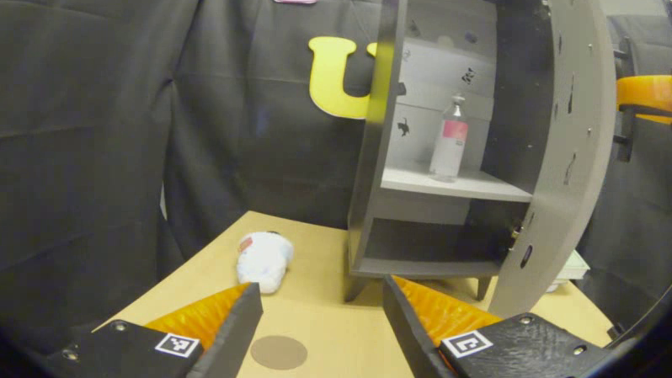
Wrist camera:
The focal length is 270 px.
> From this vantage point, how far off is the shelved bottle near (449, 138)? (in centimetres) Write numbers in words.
Forty-nine centimetres
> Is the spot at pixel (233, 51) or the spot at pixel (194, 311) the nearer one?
The spot at pixel (194, 311)
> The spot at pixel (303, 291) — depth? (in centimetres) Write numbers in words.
Sixty-one centimetres
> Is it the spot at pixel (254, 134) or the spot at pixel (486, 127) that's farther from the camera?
The spot at pixel (254, 134)
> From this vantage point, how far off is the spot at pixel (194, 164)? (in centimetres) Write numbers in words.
Ninety-one centimetres
